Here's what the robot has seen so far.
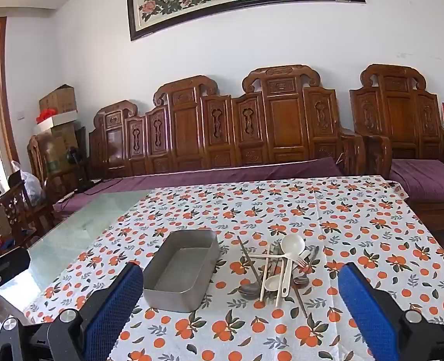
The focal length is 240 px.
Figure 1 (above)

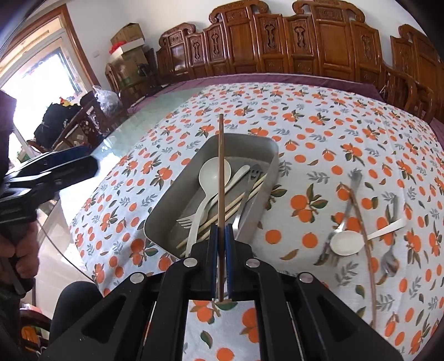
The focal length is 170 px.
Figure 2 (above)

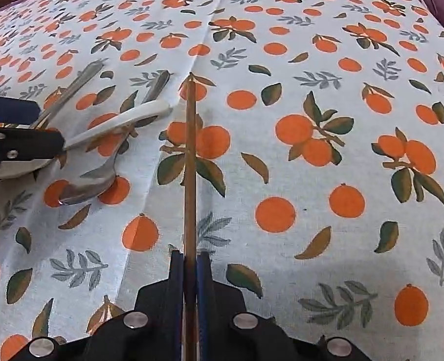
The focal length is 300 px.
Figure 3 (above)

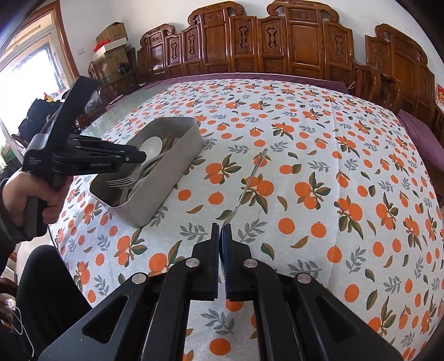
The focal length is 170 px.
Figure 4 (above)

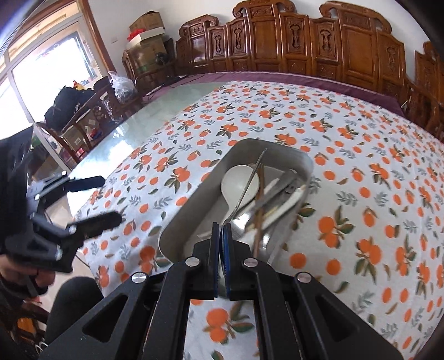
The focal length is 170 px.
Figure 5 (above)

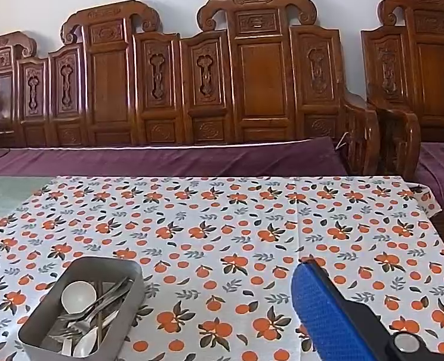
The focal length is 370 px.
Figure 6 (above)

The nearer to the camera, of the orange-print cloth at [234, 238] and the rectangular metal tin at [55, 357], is the rectangular metal tin.
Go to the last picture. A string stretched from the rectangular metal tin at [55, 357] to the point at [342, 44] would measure 156.9 cm.
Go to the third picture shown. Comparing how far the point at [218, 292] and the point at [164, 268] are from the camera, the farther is the point at [164, 268].
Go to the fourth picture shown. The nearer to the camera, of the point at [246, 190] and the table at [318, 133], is the point at [246, 190].
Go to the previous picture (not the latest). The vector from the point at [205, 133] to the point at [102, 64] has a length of 220.8 cm.
